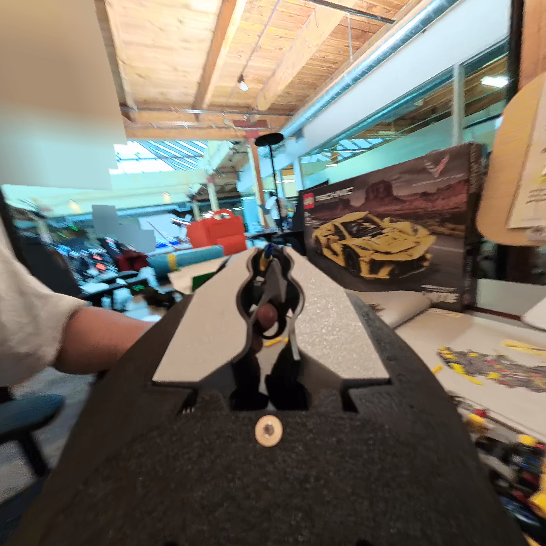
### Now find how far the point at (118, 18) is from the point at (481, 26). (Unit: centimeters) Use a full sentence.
Taking depth into account, the point at (481, 26) and the point at (118, 18) are 417 centimeters apart.

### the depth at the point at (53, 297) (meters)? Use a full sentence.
The depth of the point at (53, 297) is 0.32 meters.

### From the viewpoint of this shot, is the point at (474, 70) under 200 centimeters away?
No.

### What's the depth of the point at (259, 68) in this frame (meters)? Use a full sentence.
The point at (259, 68) sits 3.88 meters from the camera.

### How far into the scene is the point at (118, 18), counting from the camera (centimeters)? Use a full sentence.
The range from the camera to the point at (118, 18) is 263 centimeters.

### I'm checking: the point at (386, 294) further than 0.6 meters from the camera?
No.

